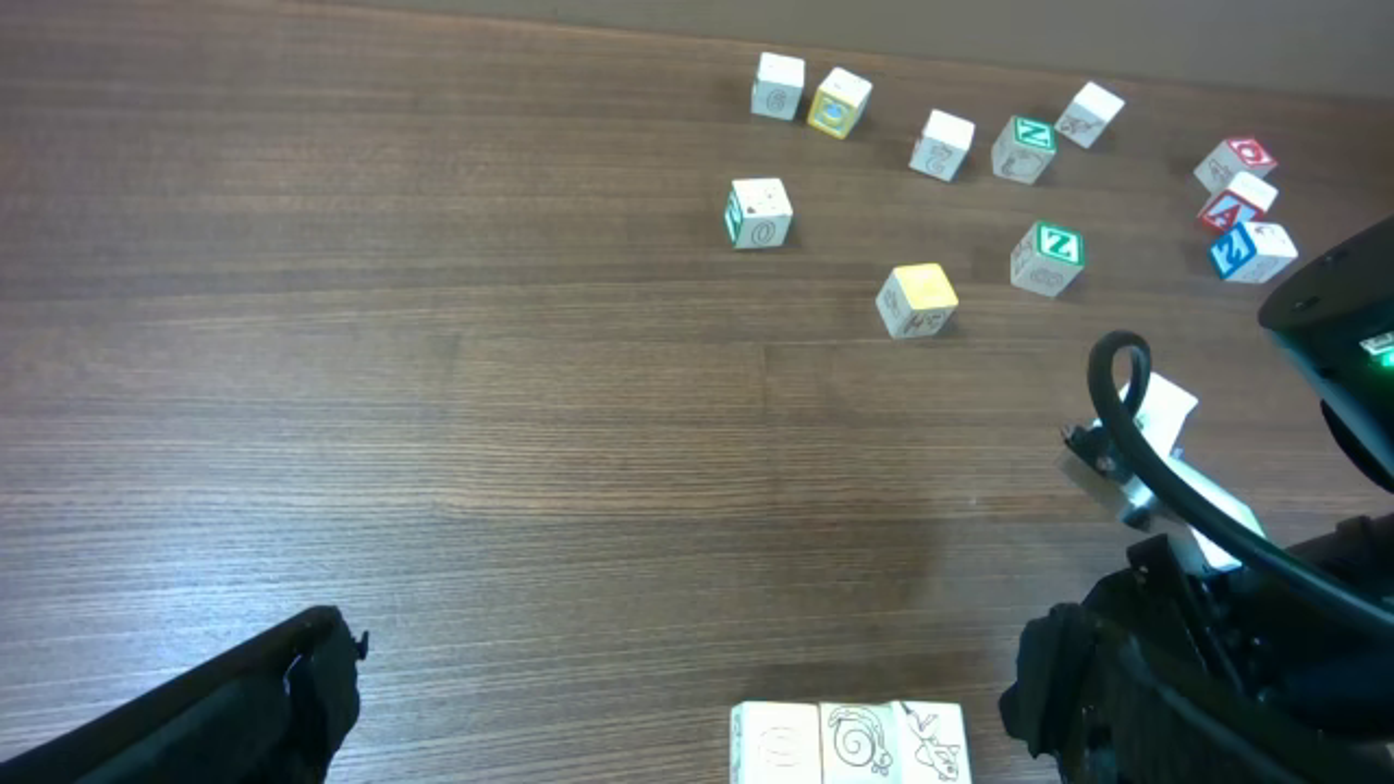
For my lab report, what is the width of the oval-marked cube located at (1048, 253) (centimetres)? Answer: 4.0
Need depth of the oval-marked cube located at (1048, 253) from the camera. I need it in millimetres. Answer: 424
